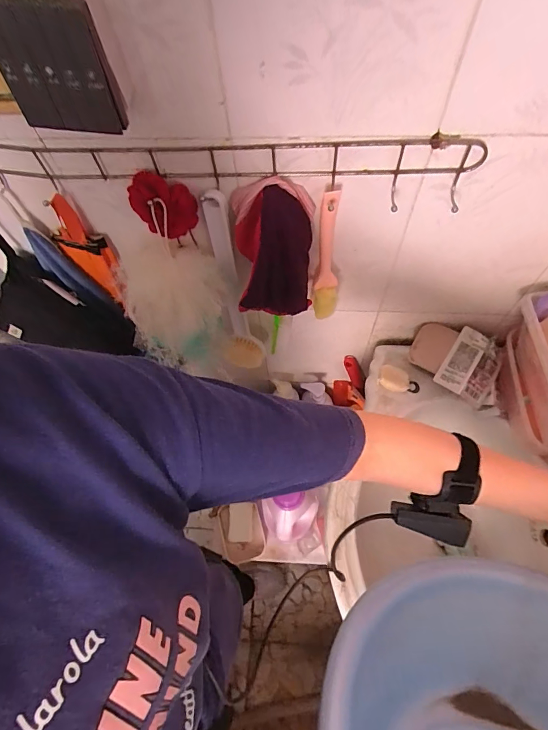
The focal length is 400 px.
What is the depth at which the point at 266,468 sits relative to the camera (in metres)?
0.268

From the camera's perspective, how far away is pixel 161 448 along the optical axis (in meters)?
0.217

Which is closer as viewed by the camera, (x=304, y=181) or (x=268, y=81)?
(x=268, y=81)

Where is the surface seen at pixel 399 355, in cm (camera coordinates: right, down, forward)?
(21.2, -1.6, 66.4)

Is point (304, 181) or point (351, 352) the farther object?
point (351, 352)

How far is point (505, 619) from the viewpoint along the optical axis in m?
0.434

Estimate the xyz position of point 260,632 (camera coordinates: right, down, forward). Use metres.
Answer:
(-0.039, 0.761, 1.122)

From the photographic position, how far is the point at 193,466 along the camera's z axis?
238mm

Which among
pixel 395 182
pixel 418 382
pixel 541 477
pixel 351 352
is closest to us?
pixel 541 477

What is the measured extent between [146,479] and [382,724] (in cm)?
41.8

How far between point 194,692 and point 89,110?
47.3 centimetres

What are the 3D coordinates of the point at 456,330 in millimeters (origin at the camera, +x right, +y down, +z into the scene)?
(290, -55, 627)

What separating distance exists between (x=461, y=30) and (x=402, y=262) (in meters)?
0.253

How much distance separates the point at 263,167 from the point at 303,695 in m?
1.302

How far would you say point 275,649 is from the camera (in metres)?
1.150

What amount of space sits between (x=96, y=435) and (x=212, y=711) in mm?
336

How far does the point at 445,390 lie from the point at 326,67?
0.483m

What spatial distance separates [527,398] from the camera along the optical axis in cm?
58.8

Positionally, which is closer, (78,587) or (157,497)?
(78,587)

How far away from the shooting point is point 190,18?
0.295m

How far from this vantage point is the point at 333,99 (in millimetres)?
340

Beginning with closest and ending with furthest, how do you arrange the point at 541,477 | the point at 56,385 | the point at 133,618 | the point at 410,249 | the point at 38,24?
the point at 56,385, the point at 133,618, the point at 38,24, the point at 541,477, the point at 410,249

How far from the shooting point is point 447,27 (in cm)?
29.2
